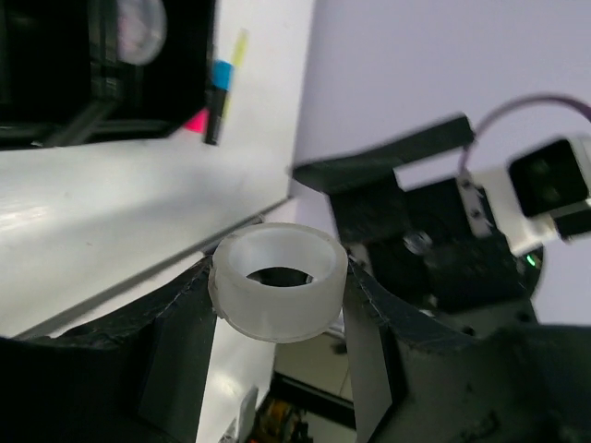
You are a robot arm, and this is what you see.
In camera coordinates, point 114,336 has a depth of 6.8 cm.
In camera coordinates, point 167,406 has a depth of 8.7 cm.
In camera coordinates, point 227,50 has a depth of 47.2 cm.
